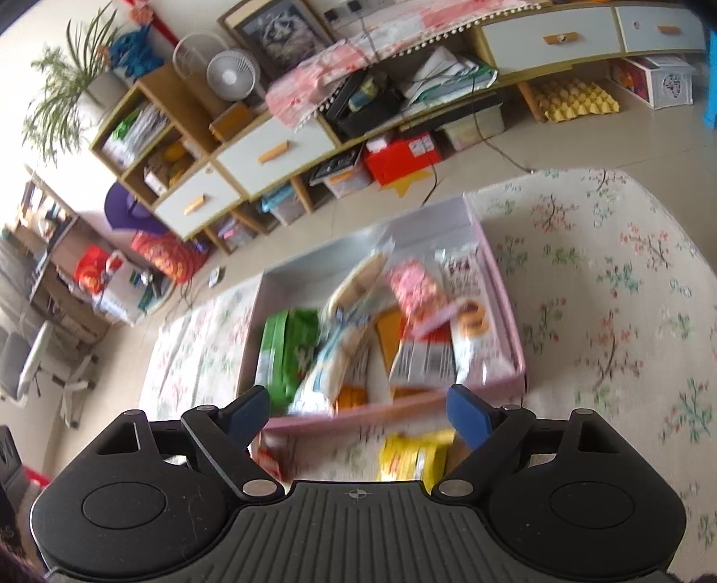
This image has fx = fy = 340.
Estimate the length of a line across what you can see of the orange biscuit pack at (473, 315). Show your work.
Physical size: about 3.8 cm
Endpoints: (450, 320), (498, 311)
Apparent size = sqrt((498 - 450)^2 + (320 - 311)^2) = 49 px
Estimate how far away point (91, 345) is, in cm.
198.5
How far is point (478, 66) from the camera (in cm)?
71.5
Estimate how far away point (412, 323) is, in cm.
26.2
